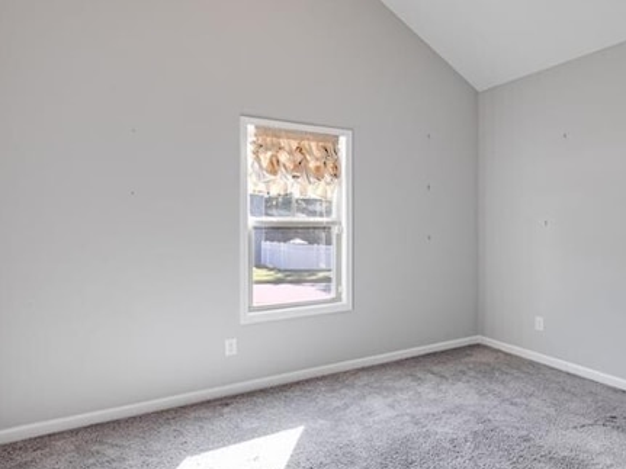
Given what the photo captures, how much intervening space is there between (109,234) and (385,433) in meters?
2.06

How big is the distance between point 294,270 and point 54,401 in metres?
1.74

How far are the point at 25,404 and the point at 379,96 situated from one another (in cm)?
327

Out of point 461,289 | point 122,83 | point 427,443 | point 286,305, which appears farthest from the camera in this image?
point 461,289

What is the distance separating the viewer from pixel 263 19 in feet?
11.2

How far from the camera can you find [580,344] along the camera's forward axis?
3475 millimetres

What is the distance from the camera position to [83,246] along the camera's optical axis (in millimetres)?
2917

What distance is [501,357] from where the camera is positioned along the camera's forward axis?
3.97m

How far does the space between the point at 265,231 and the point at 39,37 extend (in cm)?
180

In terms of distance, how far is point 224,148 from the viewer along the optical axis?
3.29m

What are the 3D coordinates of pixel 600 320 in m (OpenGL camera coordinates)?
(2.21, -0.66, -3.32)

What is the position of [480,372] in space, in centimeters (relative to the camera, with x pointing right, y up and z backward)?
(136, -112, -362)

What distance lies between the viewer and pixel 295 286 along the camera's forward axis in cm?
371

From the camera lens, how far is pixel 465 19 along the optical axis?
362 centimetres

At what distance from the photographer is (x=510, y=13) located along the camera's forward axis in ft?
10.9

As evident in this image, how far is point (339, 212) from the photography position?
3837 mm

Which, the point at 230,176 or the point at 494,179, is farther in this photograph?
the point at 494,179

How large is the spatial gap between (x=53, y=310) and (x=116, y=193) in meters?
0.77

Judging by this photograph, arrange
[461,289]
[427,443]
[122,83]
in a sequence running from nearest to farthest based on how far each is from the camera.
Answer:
[427,443] < [122,83] < [461,289]

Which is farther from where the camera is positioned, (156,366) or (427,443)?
(156,366)

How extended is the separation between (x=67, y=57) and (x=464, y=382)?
11.2ft

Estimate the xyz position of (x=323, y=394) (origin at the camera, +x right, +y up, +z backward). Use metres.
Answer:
(0.08, -1.14, -3.31)

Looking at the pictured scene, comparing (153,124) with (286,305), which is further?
(286,305)
